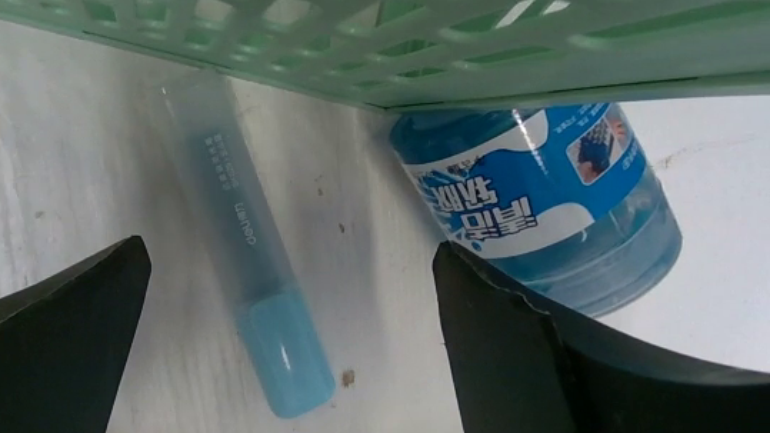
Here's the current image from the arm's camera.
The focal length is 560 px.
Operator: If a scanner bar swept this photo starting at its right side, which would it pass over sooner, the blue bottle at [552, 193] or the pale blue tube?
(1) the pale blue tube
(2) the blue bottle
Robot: (2) the blue bottle
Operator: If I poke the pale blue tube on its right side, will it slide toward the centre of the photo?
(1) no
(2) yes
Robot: (1) no
